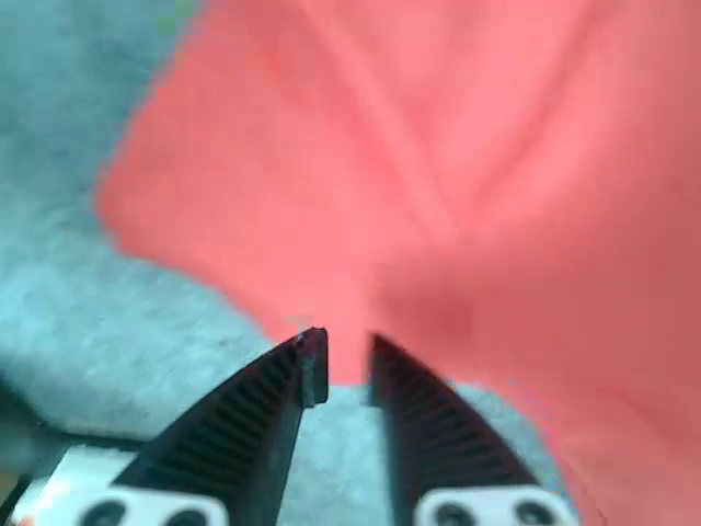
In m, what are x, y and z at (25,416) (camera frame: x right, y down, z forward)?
(-0.142, 0.065, 0.208)

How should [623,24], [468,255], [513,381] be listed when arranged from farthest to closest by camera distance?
[513,381]
[468,255]
[623,24]

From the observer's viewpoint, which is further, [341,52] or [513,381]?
[513,381]

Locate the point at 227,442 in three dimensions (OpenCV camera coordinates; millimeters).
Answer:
(-24, 32, 89)

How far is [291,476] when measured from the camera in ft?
0.707

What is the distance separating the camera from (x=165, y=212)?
0.151 m

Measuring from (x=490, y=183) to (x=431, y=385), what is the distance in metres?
0.061

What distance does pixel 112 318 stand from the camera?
0.176 m

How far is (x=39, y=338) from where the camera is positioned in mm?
184

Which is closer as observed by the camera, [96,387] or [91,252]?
[91,252]

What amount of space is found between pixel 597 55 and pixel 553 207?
41 mm

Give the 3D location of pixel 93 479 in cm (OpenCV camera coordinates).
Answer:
(-11.2, 9.0, 20.6)

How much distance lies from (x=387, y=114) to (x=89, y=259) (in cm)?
10.8

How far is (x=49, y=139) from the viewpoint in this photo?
141mm

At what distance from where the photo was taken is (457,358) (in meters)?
0.174

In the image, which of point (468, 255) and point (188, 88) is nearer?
point (188, 88)

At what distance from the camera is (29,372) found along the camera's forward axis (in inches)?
7.64

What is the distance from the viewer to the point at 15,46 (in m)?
0.127

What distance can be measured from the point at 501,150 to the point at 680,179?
0.049 meters

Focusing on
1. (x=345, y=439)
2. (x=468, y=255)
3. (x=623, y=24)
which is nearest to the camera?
(x=623, y=24)

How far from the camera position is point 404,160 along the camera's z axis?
0.136m

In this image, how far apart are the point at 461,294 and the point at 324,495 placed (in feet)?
0.406

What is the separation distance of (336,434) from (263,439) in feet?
0.380
